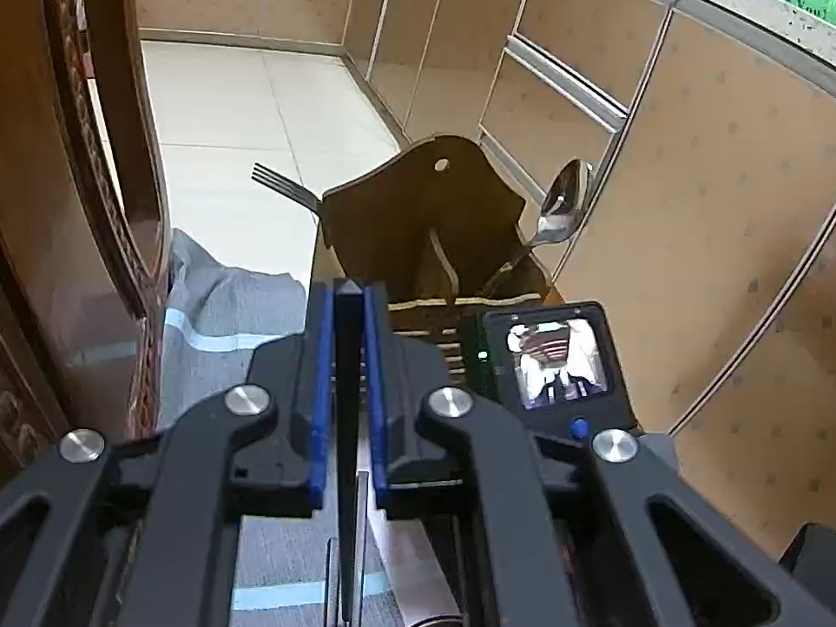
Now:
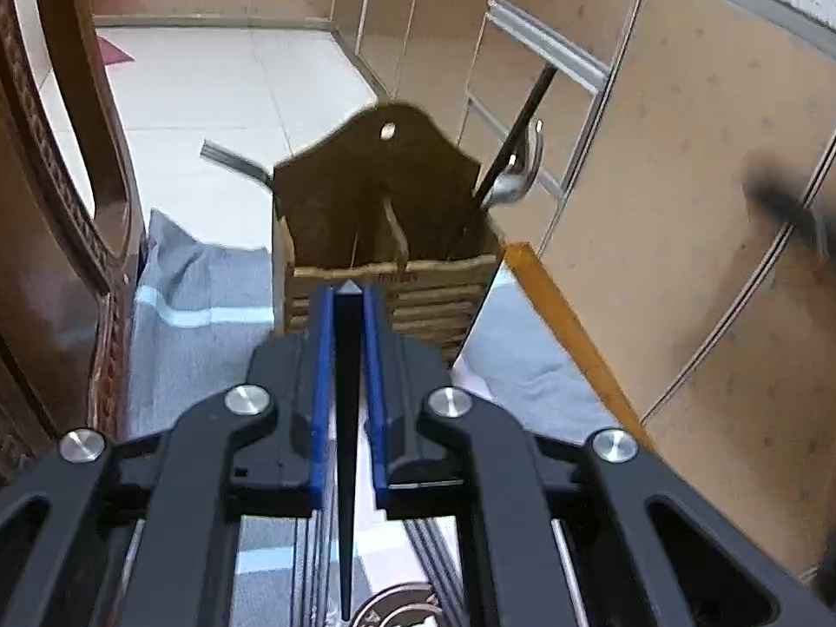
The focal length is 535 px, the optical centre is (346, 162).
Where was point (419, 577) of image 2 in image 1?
[453, 611]
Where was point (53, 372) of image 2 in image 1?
[93, 396]
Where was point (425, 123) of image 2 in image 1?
[480, 159]
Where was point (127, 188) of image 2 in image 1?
[160, 204]
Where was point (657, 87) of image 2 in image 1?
[676, 129]
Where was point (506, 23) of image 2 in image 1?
[525, 58]
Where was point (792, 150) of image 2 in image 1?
[807, 195]
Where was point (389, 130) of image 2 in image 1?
[442, 164]
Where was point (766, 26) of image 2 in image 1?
[787, 73]
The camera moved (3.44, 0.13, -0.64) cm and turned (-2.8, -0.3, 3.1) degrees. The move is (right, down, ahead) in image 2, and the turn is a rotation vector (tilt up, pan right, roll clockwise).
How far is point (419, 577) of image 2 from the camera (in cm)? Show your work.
Match in image 1: (453, 611)
Lens distortion: too large to triangulate
Estimated depth ~ 25.3 cm
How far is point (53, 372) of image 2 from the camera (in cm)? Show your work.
Match in image 1: (93, 396)
Lens distortion: too large to triangulate
Estimated depth ~ 20.0 cm
